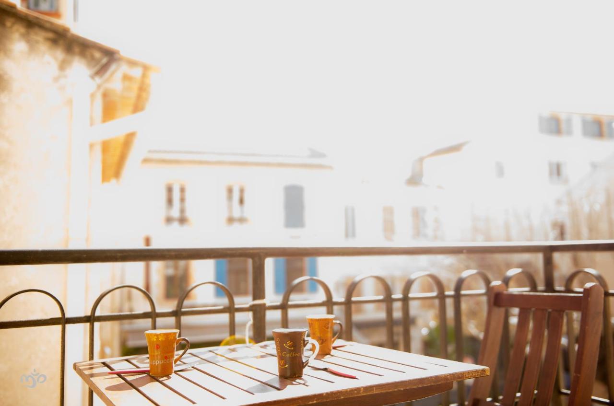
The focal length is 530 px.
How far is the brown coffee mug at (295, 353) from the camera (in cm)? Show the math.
Endpoints: (296, 328), (296, 378)
Real span ~ 11.8 cm
Span in pixels = 378 - 328 = 50 px
Depth = focal length * real span / span in pixels = 530 * 11.8 / 50 = 125.1 cm
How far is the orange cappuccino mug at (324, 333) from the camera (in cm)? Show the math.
Endpoints: (324, 314), (324, 356)
Real span ~ 12.0 cm
Span in pixels = 356 - 314 = 42 px
Depth = focal length * real span / span in pixels = 530 * 12.0 / 42 = 151.4 cm
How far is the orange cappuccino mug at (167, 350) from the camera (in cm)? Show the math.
Endpoints: (166, 329), (166, 376)
Real span ~ 11.5 cm
Span in pixels = 376 - 329 = 47 px
Depth = focal length * real span / span in pixels = 530 * 11.5 / 47 = 129.7 cm
